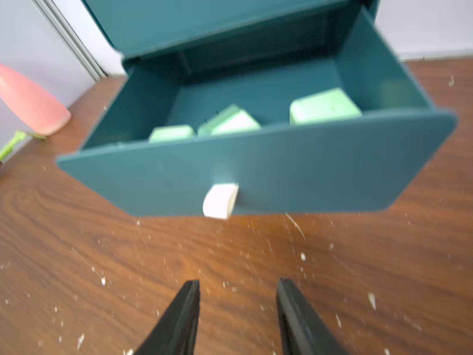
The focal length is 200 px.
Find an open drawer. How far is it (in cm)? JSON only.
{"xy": [259, 172], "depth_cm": 9.8}
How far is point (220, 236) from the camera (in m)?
0.218
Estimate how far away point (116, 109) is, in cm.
14.7
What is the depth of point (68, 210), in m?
0.310
